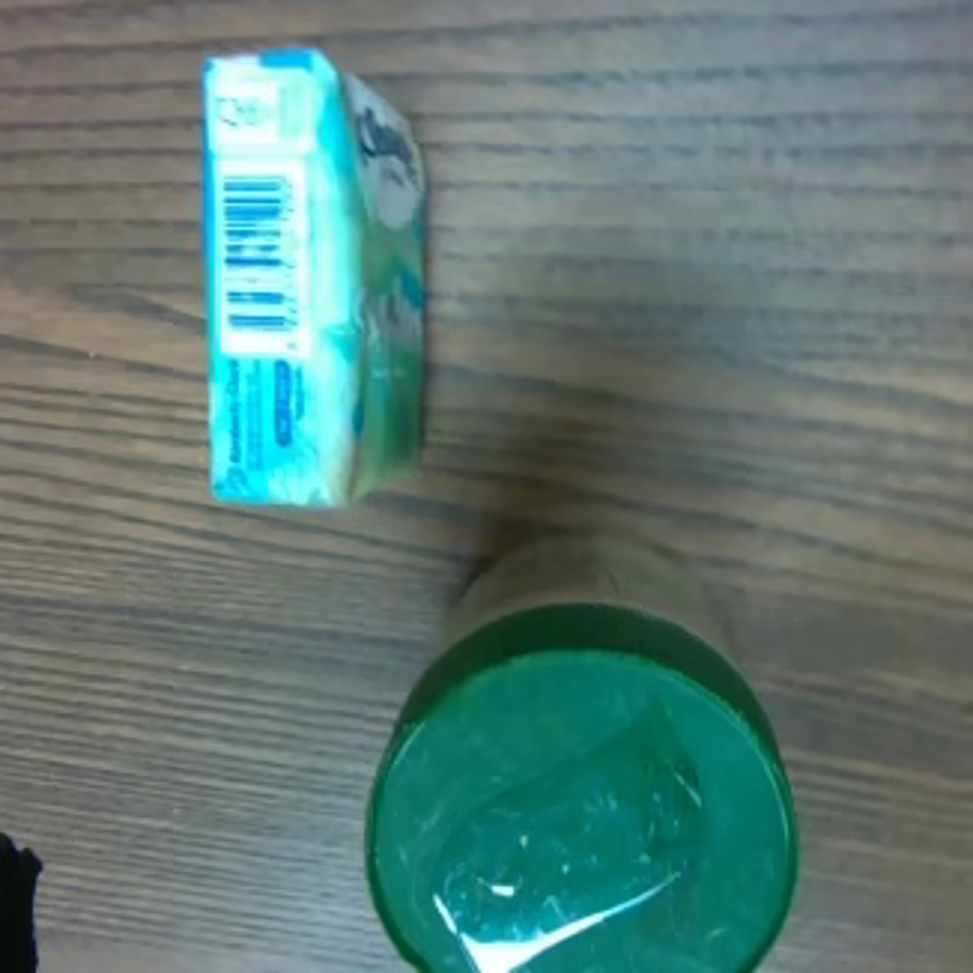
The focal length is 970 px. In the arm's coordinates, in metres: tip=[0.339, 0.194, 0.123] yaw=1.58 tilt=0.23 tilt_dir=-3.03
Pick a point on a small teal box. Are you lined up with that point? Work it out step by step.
Small teal box: at (311, 276)
Where the gripper would land: (555, 713)
Offset right in the image ≈ -0.041 m
Offset up in the image ≈ 0.063 m
Image right, in the arm's axes = (cos(yaw), sin(yaw)) = (cos(1.58), sin(1.58)) = (-0.009, 1.000)
Image up, in the arm's axes = (-sin(yaw), cos(yaw)) = (-1.000, -0.009)
Move = offset right * image right + offset up * image up = -0.041 * (-0.009, 1.000) + 0.063 * (-1.000, -0.009) = (-0.063, -0.042) m
New position = tip + move = (0.339, 0.194) + (-0.063, -0.042) = (0.276, 0.152) m
Distance to move = sqrt((-0.063)^2 + (-0.042)^2) = 0.076 m
Lined up (within 0.02 m)? 0.076 >= 0.02, so no
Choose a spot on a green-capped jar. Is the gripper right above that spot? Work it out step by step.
Green-capped jar: at (580, 822)
Where the gripper would land: (555, 713)
Offset right in the image ≈ 0.004 m
Offset up in the image ≈ -0.016 m
Image right, in the arm's axes = (cos(yaw), sin(yaw)) = (cos(1.58), sin(1.58)) = (-0.009, 1.000)
Image up, in the arm's axes = (-sin(yaw), cos(yaw)) = (-1.000, -0.009)
Move = offset right * image right + offset up * image up = 0.004 * (-0.009, 1.000) + (-0.016) * (-1.000, -0.009) = (0.016, 0.004) m
New position = tip + move = (0.339, 0.194) + (0.016, 0.004) = (0.355, 0.198) m
Distance to move = sqrt(0.016^2 + 0.004^2) = 0.016 m
Lined up (within 0.02 m)? 0.016 < 0.02, so yes
